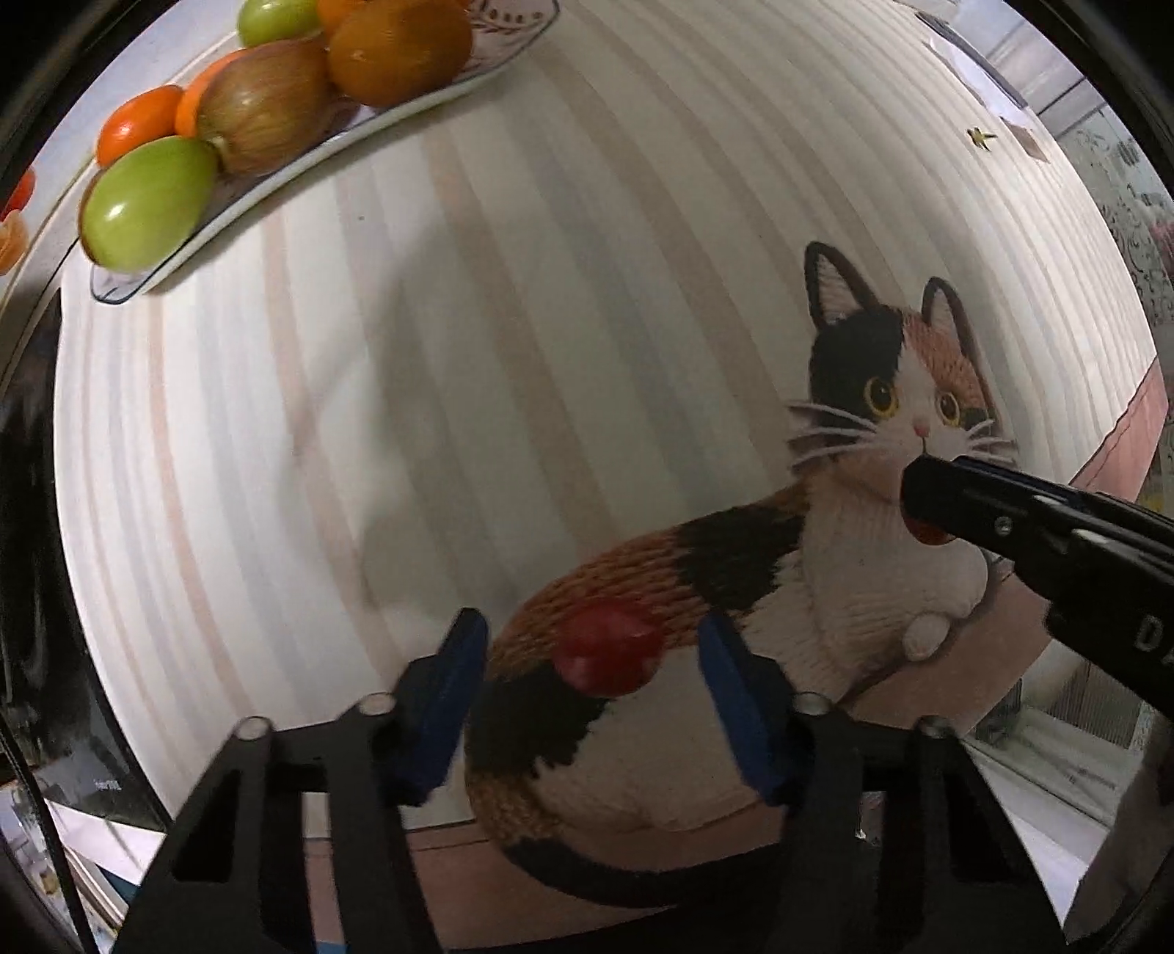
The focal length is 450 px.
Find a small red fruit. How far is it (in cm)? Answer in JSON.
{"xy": [609, 650], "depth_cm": 11.1}
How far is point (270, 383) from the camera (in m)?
0.130
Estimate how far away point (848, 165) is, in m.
0.138
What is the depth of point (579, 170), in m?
0.134
